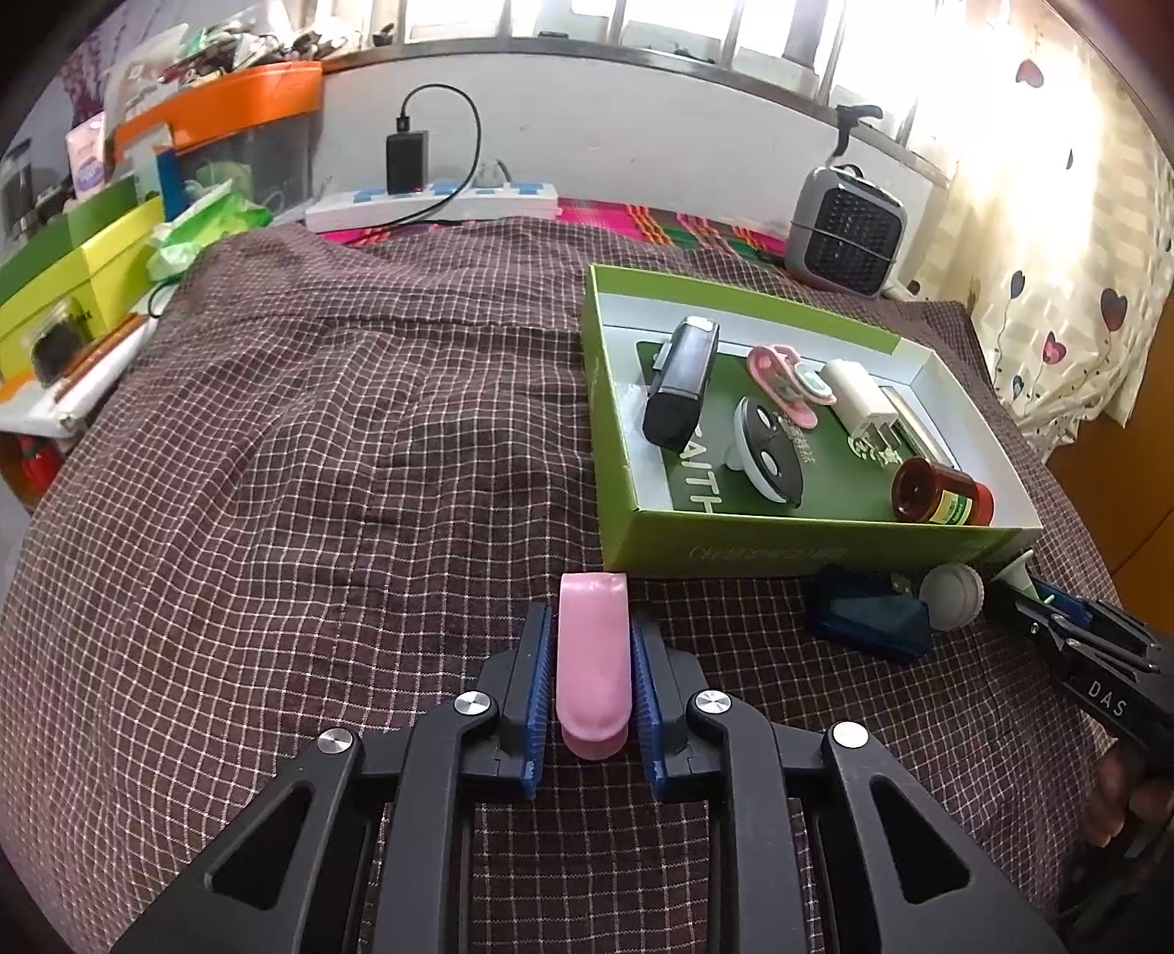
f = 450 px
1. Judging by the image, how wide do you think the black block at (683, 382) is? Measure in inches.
0.8 in
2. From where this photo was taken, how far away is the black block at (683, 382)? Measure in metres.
0.156 m
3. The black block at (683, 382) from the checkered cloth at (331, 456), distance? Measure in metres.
0.131 m
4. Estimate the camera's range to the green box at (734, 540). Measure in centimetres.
12.0 cm
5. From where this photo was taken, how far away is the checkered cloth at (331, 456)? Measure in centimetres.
14.6 cm
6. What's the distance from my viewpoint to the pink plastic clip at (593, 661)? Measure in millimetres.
99 mm
